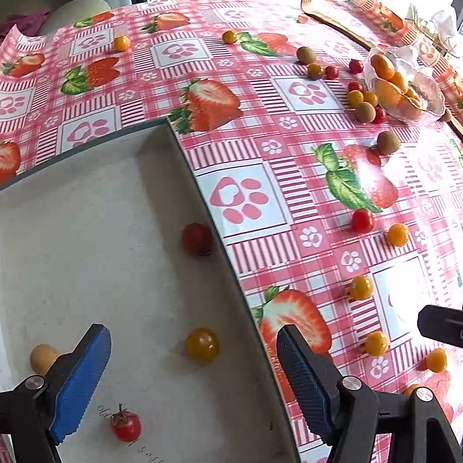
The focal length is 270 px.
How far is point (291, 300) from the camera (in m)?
0.20
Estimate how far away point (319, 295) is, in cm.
19.6
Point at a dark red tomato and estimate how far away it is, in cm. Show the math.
Location: (197, 238)
Edge pixels: (197, 222), (197, 256)
Span in the image = 256 − 222 = 34 px
Physical span ≈ 2.4 cm
Distance = focal length × physical span ÷ span in the image = 270 × 2.4 ÷ 34 = 19.1 cm
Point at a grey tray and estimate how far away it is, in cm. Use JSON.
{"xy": [23, 263], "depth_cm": 21.3}
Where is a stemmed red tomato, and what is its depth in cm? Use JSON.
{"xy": [125, 425], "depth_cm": 15.7}
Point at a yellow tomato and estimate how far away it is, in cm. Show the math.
Location: (202, 344)
Edge pixels: (184, 345), (219, 345)
Span in the image = 219 − 184 = 35 px
Physical span ≈ 2.3 cm
Distance = focal length × physical span ÷ span in the image = 270 × 2.3 ÷ 35 = 17.7 cm
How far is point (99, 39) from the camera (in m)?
0.33
